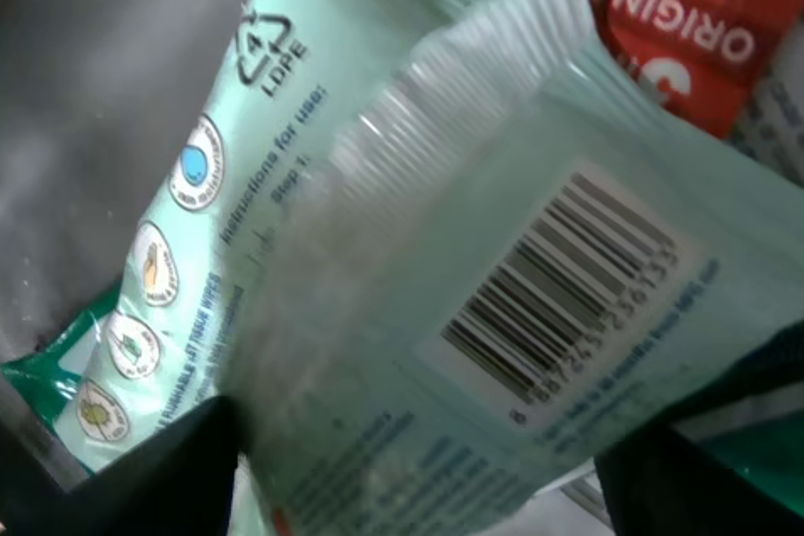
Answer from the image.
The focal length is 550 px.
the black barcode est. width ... 0.017 m
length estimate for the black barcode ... 0.030 m
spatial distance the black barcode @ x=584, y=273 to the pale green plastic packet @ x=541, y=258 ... 0.006 m
